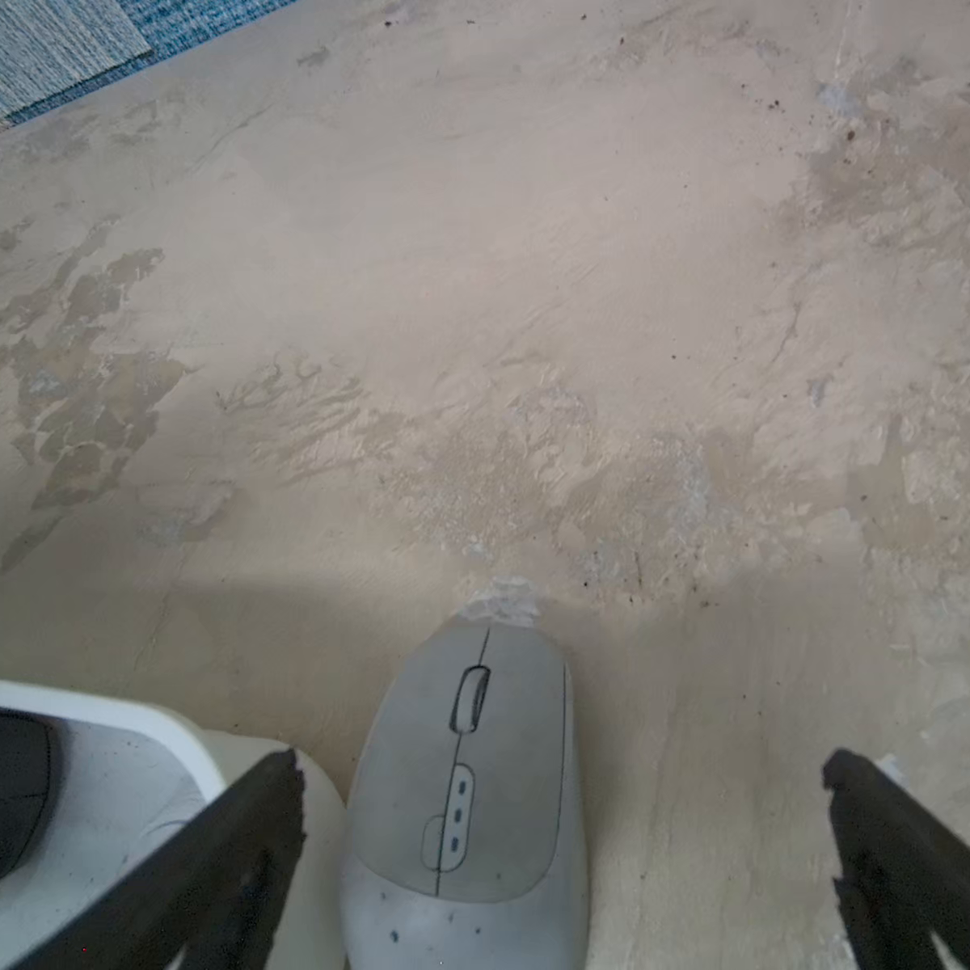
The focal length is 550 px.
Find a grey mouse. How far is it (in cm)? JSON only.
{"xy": [462, 866], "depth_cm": 13.5}
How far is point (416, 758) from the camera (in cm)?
14.9
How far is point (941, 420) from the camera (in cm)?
18.8
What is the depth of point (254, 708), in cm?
20.3
